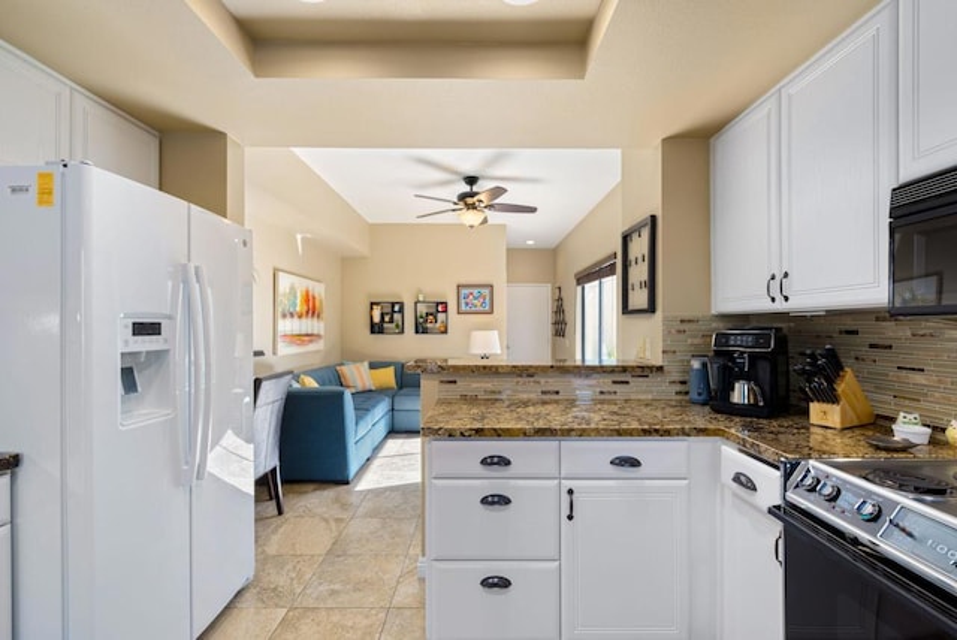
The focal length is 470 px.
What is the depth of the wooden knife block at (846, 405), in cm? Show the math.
Endpoints: (808, 414), (875, 414)
Actual span ≈ 24.6 cm
Span in pixels = 875 − 808 = 67 px
Distance = focal length × actual span ÷ span in pixels = 470 × 24.6 ÷ 67 = 172.6 cm
